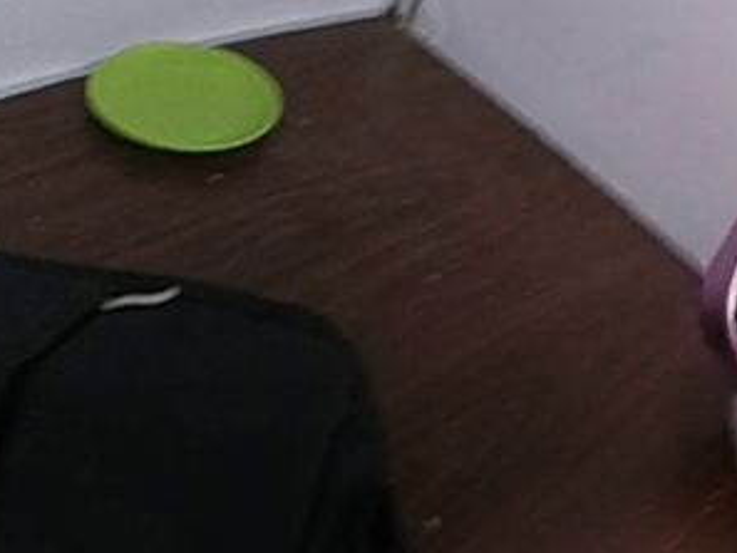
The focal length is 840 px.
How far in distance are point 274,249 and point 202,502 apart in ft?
1.140

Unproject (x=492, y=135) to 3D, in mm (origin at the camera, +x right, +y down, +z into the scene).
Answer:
(112, -130, 753)

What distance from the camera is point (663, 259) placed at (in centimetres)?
69.4

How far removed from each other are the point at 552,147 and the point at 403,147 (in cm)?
16.1

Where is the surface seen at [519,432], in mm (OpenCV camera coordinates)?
(94, 97, 507)

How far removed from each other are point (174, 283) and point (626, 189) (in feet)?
1.951

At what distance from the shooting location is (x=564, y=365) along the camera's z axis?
0.560 meters

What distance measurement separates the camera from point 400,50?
82.4 centimetres

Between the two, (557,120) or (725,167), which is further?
(557,120)

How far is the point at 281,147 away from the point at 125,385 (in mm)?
413

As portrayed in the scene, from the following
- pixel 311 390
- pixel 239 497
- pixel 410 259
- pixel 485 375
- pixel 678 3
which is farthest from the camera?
pixel 678 3

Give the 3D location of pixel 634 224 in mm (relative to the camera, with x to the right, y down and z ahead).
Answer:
(236, -49, 720)

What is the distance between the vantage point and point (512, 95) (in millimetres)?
875

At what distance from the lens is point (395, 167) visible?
674mm

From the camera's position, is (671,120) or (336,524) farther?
(671,120)

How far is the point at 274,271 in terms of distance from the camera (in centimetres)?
54.7

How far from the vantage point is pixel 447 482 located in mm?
464

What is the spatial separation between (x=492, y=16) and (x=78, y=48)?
1.416 feet

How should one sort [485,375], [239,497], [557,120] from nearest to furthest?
[239,497]
[485,375]
[557,120]

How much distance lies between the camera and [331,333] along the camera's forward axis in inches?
12.76

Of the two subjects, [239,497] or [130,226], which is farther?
[130,226]

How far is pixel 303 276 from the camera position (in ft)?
1.812

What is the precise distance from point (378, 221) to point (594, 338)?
179mm
